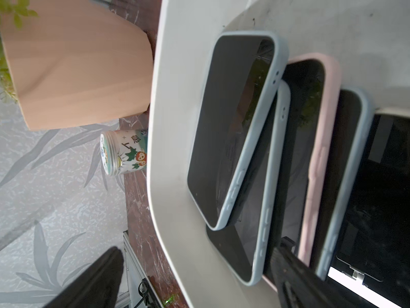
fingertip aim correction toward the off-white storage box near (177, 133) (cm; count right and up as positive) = (-2.1, 2.7)
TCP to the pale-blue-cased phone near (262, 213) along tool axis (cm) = 3.0
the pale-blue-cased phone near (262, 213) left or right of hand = right
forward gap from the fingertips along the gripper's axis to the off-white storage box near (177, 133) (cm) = 10.5
